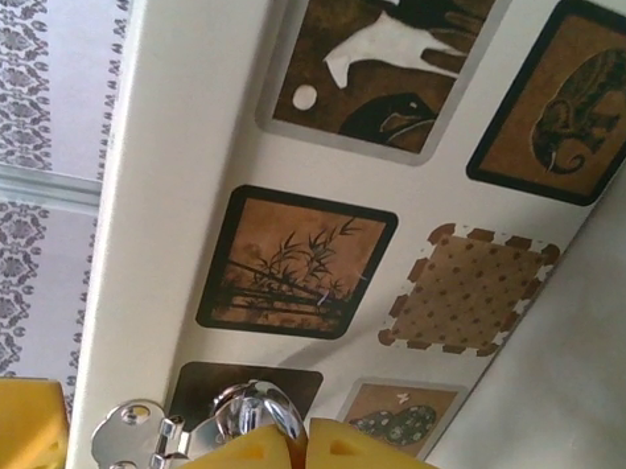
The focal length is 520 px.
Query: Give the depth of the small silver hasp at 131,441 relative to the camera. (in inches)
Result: Approx. 3.7 inches
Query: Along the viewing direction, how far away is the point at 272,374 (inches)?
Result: Approx. 3.9 inches
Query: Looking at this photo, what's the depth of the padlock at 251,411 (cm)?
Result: Approx. 9.2 centimetres
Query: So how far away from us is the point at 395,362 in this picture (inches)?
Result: Approx. 4.2 inches
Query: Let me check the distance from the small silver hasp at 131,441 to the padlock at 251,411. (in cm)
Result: Approx. 2.3 centimetres
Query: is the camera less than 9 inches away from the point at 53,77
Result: Nope
